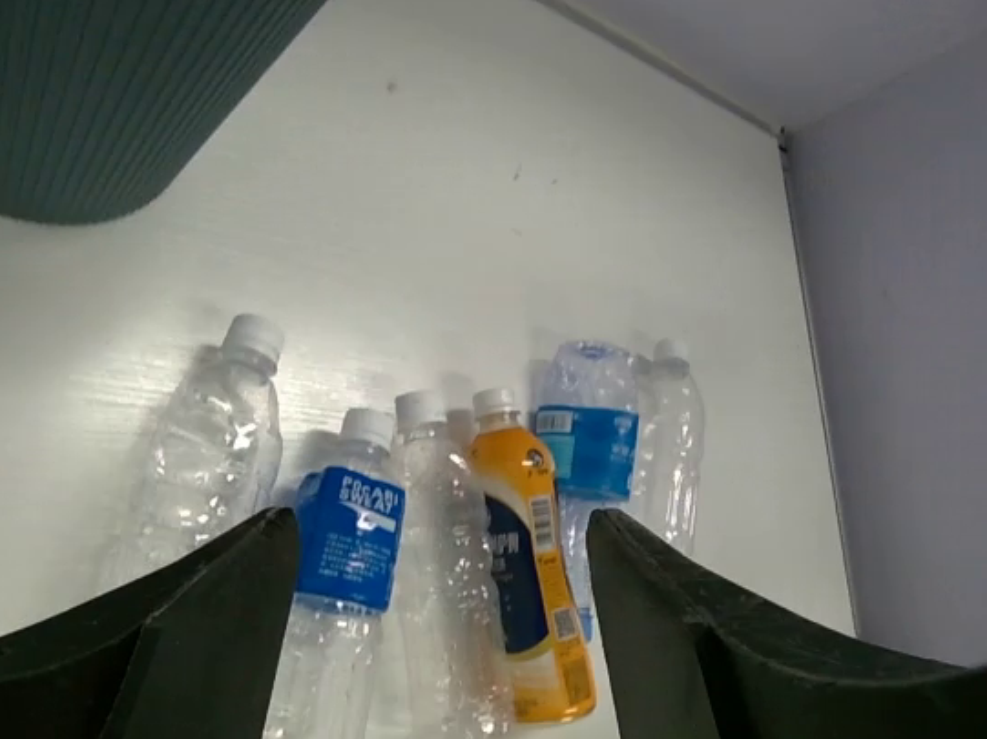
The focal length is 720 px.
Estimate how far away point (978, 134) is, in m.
0.775
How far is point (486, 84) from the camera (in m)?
0.587
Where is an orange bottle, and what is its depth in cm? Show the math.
Pixel: (513, 468)
Edges: (501, 389), (559, 722)
Size in pixels = sqrt((559 - 501)^2 + (722 - 389)^2) = 338 px
Actual size: about 21.2 cm
Distance from the camera = focal length * actual size / size in pixels = 720 * 21.2 / 338 = 45.2 cm
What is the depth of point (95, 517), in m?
0.354
